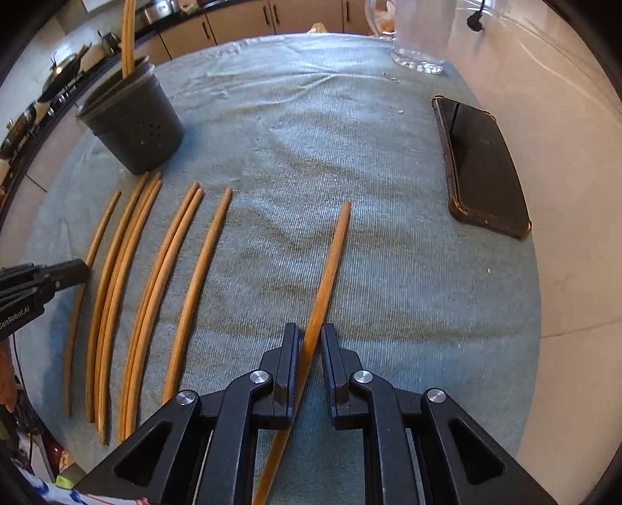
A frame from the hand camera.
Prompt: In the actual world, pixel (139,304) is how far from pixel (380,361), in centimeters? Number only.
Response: 16.7

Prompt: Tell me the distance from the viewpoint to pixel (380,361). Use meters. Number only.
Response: 0.119

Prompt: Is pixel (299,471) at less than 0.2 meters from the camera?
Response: yes

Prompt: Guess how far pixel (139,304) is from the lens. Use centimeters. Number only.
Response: 14.3

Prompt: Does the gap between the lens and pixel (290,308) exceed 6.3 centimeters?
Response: yes

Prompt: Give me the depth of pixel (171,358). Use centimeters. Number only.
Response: 12.5

